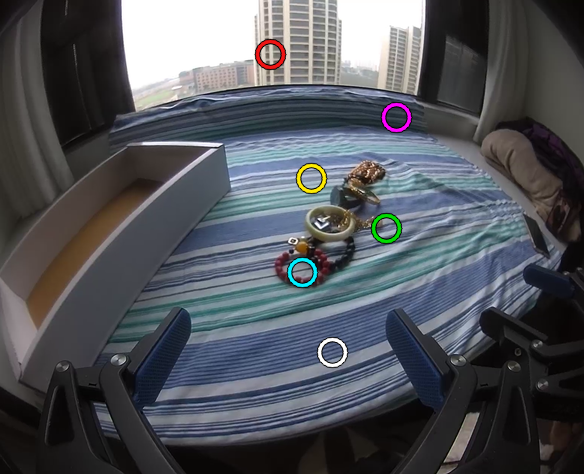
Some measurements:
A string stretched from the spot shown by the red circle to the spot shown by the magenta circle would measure 0.54 meters.
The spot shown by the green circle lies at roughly 0.37 meters from the camera.
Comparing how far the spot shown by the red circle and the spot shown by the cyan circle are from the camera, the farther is the spot shown by the red circle.
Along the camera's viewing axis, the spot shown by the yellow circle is 0.48 meters out.
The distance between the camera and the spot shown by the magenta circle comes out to 0.76 meters.
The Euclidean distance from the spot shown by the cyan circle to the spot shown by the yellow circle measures 0.24 meters.
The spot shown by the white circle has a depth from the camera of 0.23 meters.
